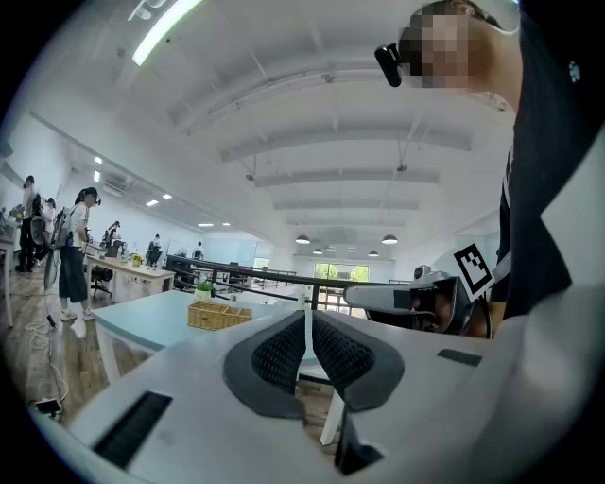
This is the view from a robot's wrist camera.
From the lens, pixel [191, 183] is about 2.39 m away.
From the lens, pixel [252, 181] is about 3.99 m away.
From the lens, pixel [346, 126] is about 2.13 m away.
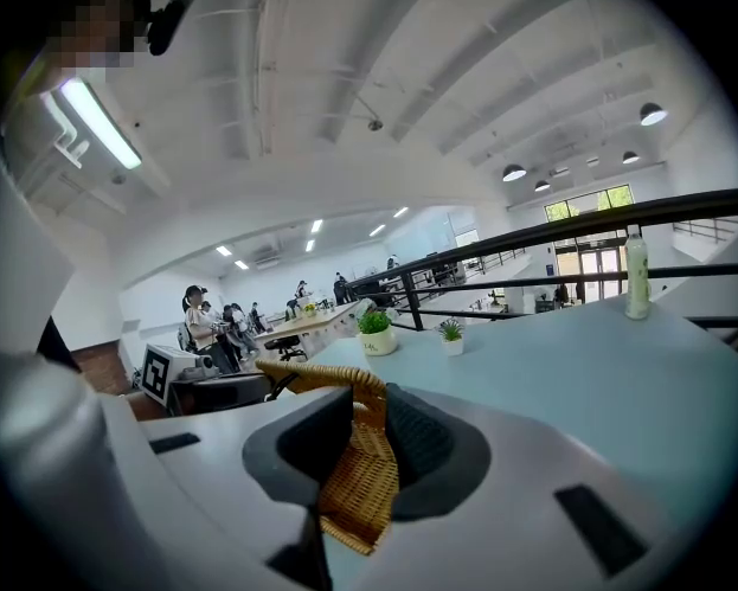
From the lens, pixel [313, 326] is about 1.69 m away.
From the lens, pixel [501, 210] is about 4.62 m away.
From the lens, pixel [385, 372] is about 0.45 m away.
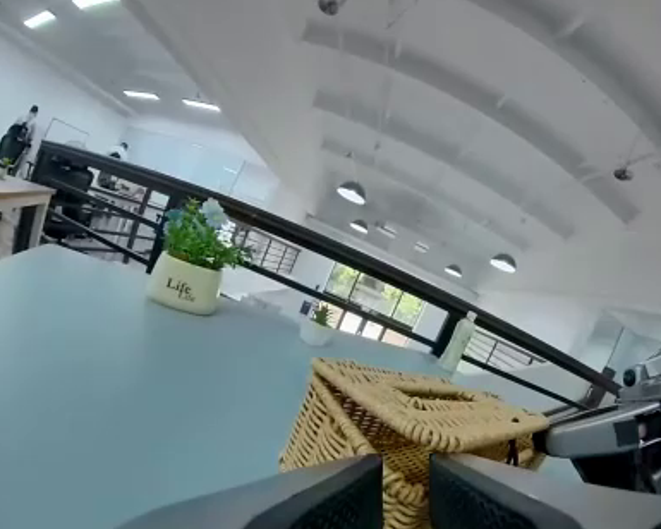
From the lens, pixel [503, 172] is about 3.58 m away.
From the lens, pixel [241, 126] is about 3.50 m away.
From the lens, pixel [395, 368] is about 0.55 m away.
